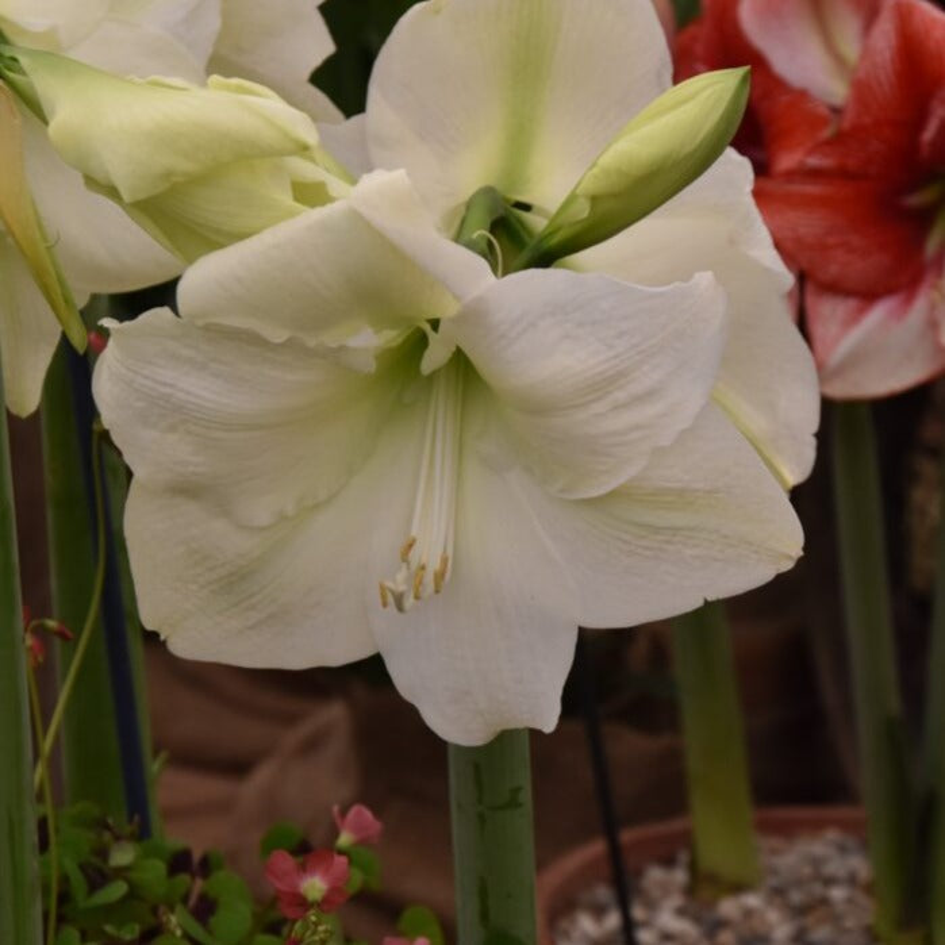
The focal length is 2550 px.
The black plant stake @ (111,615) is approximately 0.007 m in width.
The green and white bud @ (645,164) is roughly 0.021 m across.
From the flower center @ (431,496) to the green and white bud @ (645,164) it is 0.116 m.
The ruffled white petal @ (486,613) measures 0.055 m across.
